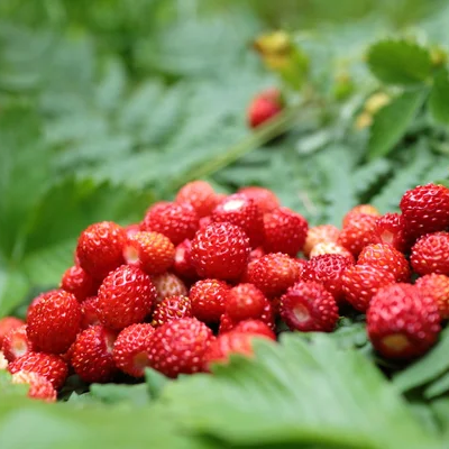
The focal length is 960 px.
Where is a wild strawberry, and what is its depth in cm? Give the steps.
Location: (402, 321)
Endpoints: (386, 286), (418, 356)
Apparent size = sqrt((418 - 386)^2 + (356 - 286)^2) = 77 px
Real size: about 1.4 cm
Distance from the camera = focal length * real size / apparent size = 960 * 1.4 / 77 = 17.5 cm
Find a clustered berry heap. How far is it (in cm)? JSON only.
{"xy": [264, 280], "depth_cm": 19.1}
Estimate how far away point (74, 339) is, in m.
0.197
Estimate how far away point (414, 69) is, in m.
0.246
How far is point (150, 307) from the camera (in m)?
0.196
